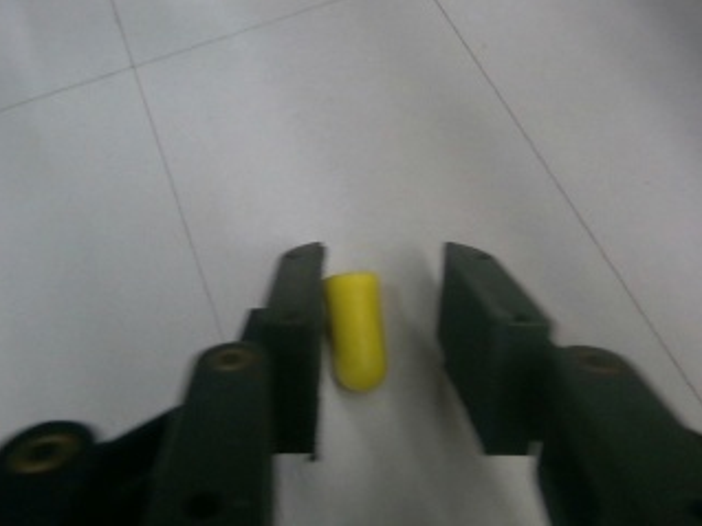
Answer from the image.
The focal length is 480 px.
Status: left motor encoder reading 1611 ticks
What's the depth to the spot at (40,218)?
The depth of the spot at (40,218) is 0.122 meters.
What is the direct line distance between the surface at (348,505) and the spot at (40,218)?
The 3D distance between the surface at (348,505) and the spot at (40,218) comes to 0.104 meters.
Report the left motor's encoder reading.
The left motor's encoder reading is 1611 ticks.
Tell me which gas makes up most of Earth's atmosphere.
Nitrogen makes up most of Earth's atmosphere.
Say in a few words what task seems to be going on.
Picking up a small yellow object
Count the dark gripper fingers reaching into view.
There are two dark gripper fingers.
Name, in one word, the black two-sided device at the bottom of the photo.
Gripper
